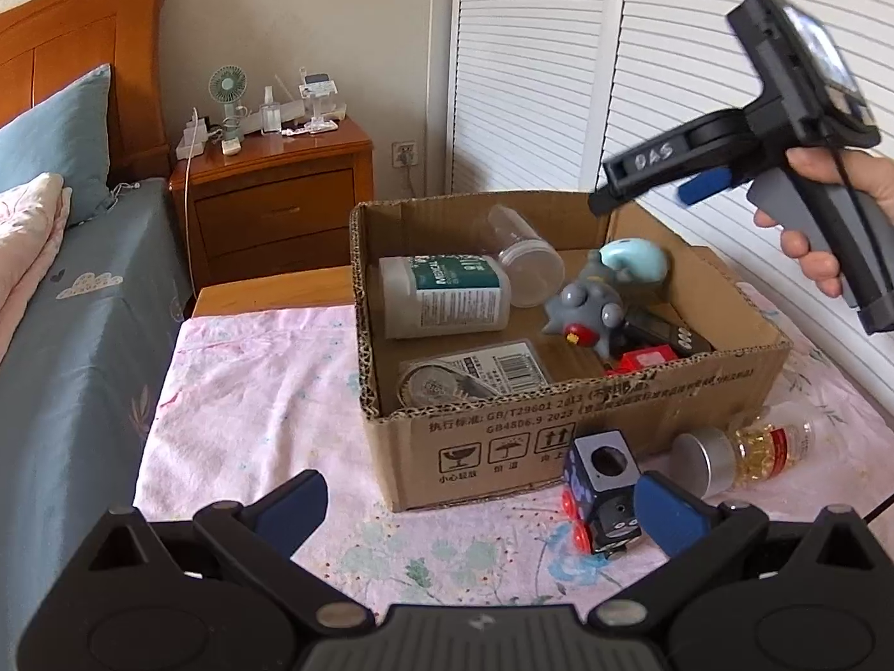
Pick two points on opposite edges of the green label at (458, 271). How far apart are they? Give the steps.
Physical size ≈ 5.5 cm
Edge pixels: (413, 273), (494, 271)
Size in the image = √((494 − 413)² + (273 − 271)²) = 81 px
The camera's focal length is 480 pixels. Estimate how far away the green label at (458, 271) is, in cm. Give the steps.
Depth = focal length × physical size / size in the image = 480 × 5.5 / 81 = 32.6 cm
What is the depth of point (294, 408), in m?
0.30
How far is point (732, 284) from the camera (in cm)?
29.9
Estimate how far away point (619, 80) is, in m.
0.66
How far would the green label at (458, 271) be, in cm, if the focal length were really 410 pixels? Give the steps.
Depth = focal length × physical size / size in the image = 410 × 5.5 / 81 = 27.8 cm
